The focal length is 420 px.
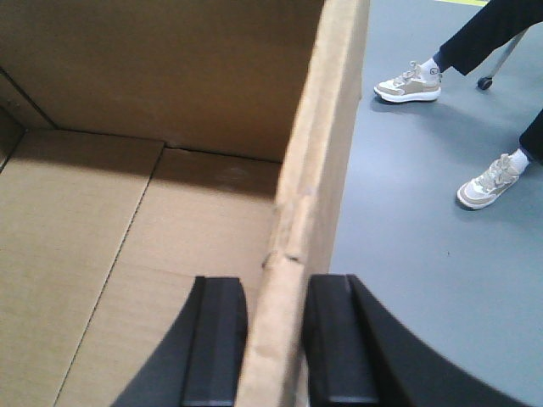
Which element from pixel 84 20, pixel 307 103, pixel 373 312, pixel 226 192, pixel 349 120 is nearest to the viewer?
pixel 373 312

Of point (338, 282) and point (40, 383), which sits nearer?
point (338, 282)

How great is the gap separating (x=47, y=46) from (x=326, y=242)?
0.23m

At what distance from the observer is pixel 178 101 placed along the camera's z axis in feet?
0.94

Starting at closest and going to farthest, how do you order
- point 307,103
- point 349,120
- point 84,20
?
1. point 307,103
2. point 349,120
3. point 84,20

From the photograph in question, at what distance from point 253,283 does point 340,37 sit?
221 mm

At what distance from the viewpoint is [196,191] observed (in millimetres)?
336

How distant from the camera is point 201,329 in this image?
3.47 inches

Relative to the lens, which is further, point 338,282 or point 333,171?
point 333,171

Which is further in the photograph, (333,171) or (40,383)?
(40,383)

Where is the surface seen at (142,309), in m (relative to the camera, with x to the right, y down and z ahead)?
(-0.087, 0.082, 0.287)

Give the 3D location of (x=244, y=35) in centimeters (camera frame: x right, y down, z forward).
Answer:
(-1.4, -8.2, 22.3)

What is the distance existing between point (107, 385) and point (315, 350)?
0.24 m

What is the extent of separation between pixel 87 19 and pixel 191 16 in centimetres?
7.0

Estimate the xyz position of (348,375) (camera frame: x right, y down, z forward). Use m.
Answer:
(0.014, 0.034, 0.077)

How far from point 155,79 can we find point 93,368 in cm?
19.5

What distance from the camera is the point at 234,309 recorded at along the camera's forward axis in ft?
0.31

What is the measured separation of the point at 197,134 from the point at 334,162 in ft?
0.63

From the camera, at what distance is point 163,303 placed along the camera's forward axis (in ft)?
0.96

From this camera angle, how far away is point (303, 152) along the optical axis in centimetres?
11.3

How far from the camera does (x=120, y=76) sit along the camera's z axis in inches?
10.80

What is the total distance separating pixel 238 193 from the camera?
0.34 meters

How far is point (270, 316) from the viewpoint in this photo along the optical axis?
0.297ft
